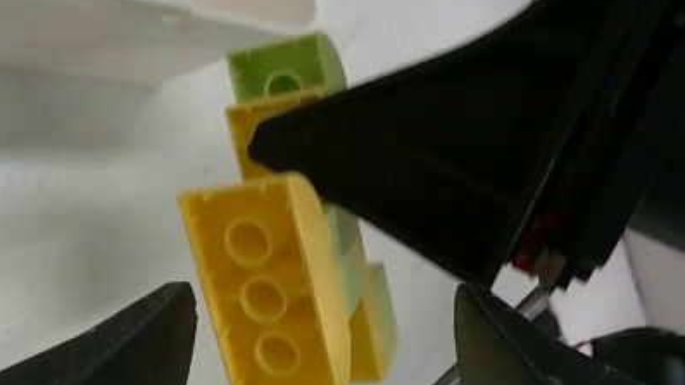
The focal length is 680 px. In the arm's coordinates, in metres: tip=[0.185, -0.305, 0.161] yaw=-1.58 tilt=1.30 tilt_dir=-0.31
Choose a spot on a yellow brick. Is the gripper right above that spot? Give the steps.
Yellow brick: pixel (261, 240)
Spot straight below the gripper: (246, 311)
Gap right in the picture ≈ -0.002 m
Gap up in the picture ≈ 0.016 m
Picture right, in the arm's axes = (cos(yaw), sin(yaw)) = (cos(-1.58), sin(-1.58)) = (-0.009, -1.000)
Picture up, in the arm's axes = (-sin(yaw), cos(yaw)) = (1.000, -0.009)
Move = gap right × picture right + gap up × picture up = -0.002 × (-0.009, -1.000) + 0.016 × (1.000, -0.009) = (0.016, 0.002) m
New position = tip + move = (0.185, -0.305) + (0.016, 0.002) = (0.201, -0.303) m
Length of the move = √(0.016² + 0.002²) = 0.016 m
Lined up (within 0.02 m)? 0.016 < 0.02, so yes
